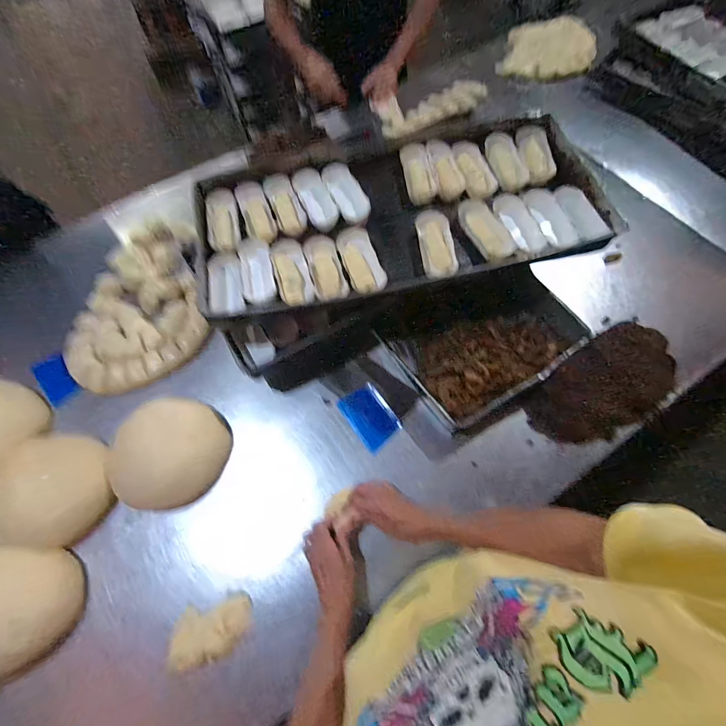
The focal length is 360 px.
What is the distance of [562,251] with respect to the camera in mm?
689

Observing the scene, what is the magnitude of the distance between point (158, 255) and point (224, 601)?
2.480 feet

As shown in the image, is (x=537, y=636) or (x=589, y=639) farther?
(x=537, y=636)

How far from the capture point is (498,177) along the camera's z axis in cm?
77.5

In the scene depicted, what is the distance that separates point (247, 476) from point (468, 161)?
80.6 cm

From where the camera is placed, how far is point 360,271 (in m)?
0.694

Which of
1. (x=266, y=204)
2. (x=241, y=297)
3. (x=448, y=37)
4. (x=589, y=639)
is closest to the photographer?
(x=589, y=639)

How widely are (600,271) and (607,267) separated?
2.3cm

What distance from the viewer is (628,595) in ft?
0.791

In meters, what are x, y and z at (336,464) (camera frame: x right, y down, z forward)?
(-0.053, 0.202, 0.716)

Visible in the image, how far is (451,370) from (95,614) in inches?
29.88

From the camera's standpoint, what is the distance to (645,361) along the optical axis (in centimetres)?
69.8

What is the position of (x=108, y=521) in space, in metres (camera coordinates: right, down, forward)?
(-0.466, 0.291, 0.655)

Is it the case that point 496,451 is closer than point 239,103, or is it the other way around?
point 496,451

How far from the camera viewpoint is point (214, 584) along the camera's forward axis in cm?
60.6

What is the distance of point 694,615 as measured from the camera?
0.203 m

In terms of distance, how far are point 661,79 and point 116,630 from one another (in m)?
1.780

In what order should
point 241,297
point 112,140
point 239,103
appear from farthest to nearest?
1. point 239,103
2. point 112,140
3. point 241,297

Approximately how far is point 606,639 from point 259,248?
743 millimetres

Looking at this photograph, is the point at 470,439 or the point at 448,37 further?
the point at 448,37

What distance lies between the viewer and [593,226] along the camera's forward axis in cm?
67.2

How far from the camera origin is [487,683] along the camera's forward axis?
251mm

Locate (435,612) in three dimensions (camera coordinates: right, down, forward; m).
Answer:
(0.075, 0.260, 0.373)
